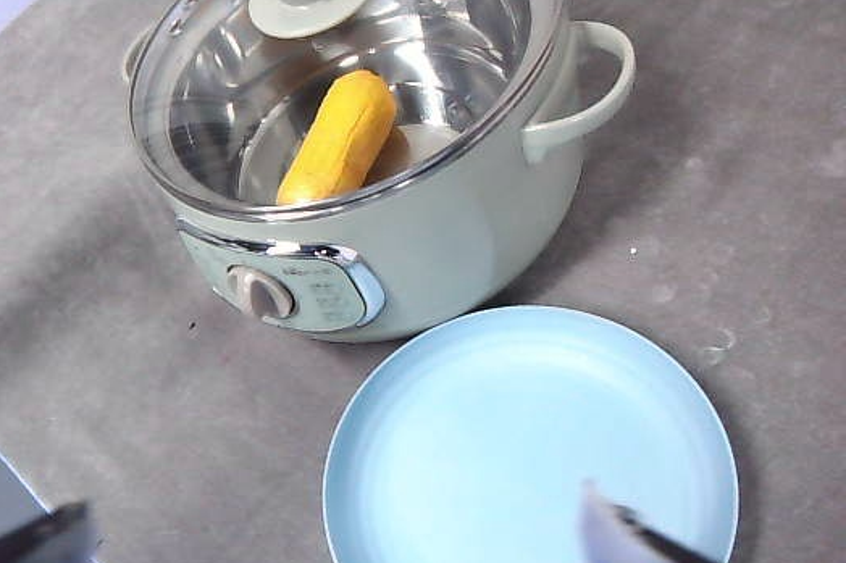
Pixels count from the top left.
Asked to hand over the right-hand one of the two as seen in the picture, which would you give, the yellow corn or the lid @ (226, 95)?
the yellow corn
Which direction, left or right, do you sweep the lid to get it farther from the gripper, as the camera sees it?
left
